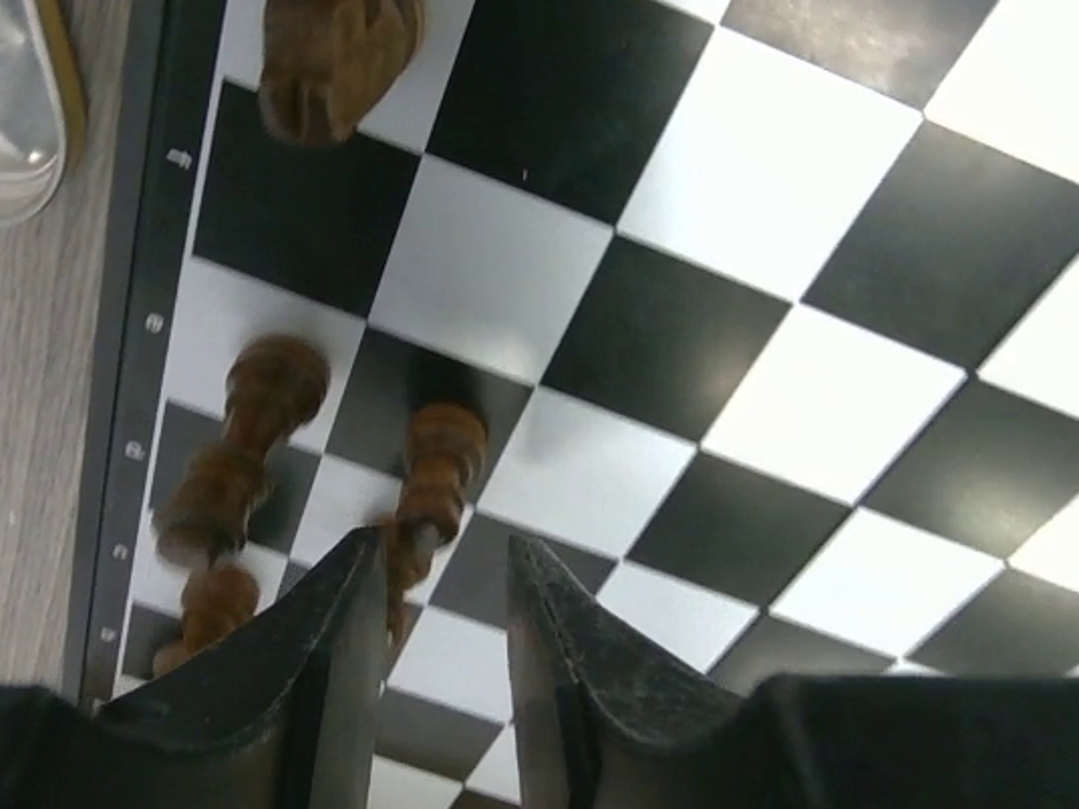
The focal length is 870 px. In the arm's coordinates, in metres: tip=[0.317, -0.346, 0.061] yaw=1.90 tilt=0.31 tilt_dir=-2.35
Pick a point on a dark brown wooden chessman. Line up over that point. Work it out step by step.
Dark brown wooden chessman: at (447, 429)
Spot straight below the gripper: (438, 548)
Gap right in the picture ~ -0.001 m
Gap up in the picture ~ 0.013 m
Picture right, in the arm's axes = (cos(yaw), sin(yaw)) = (cos(1.90), sin(1.90)) = (-0.323, 0.946)
Picture up, in the arm's axes = (-sin(yaw), cos(yaw)) = (-0.946, -0.323)
Move = gap right * picture right + gap up * picture up = -0.001 * (-0.323, 0.946) + 0.013 * (-0.946, -0.323) = (-0.012, -0.005) m
Goal = tip + move = (0.317, -0.346) + (-0.012, -0.005) = (0.305, -0.351) m
Length of the move = sqrt((-0.012)**2 + (-0.005)**2) = 0.013 m
Lined up before moving (within 0.02 m)? 0.013 < 0.02, so yes
